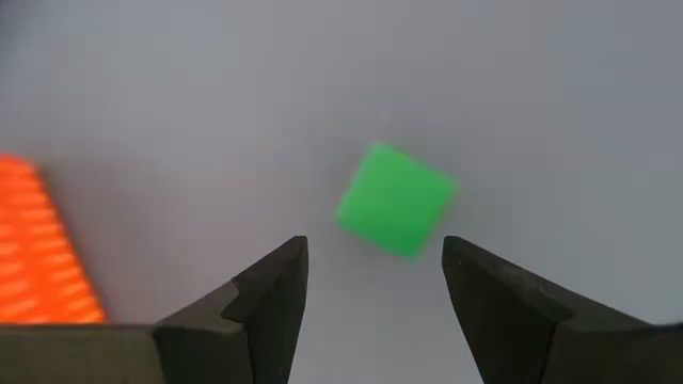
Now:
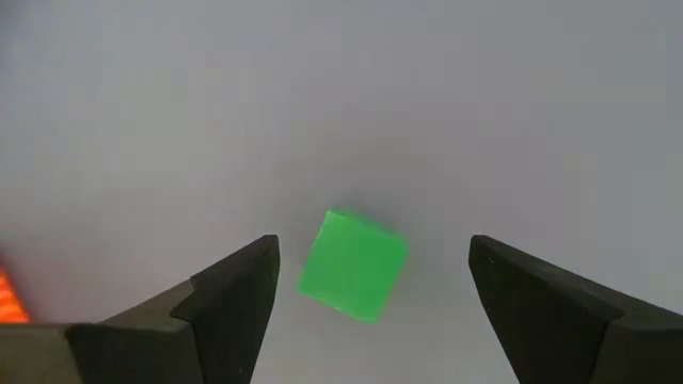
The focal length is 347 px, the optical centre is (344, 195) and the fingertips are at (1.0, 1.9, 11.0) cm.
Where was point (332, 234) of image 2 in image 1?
[374, 169]
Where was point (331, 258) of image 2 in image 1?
[372, 193]
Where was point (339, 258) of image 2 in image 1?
[380, 194]
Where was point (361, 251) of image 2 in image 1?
[402, 188]
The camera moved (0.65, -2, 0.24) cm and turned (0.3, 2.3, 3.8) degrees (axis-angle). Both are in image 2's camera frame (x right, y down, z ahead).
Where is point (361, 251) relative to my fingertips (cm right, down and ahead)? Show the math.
Match in image 1: (402, 188)
Lens distortion: small
With the camera's turn undone = (402, 188) rotated by (-0.3, -2.3, -3.8) degrees = (387, 187)
Disparity in y = 187 − 251 = -64 px
Pixels from centre = 187 − 195 = -8 px
Depth = (focal length × move down − pixels from centre × move ahead) / disparity = (347 × (-2) − (-8) × 0.24) / (-64) = (-694 − (-1.92)) / (-64) = -692.08 / (-64) = 10.8 cm
Right of the camera = (x − centre x) × depth / focal length = (361 − 344) × 10.8 / 347 = 0.5 cm
Down from the camera = (y − centre y) × depth / focal length = (251 − 195) × 10.8 / 347 = 1.7 cm
Offset = (right, down, depth) − fingertips = (0.5, 1.7, 10.8) − (1.0, 1.9, 11.0) = (-0.5, -0.2, -0.2) cm
If I closed now, would that point be between the fingertips? yes
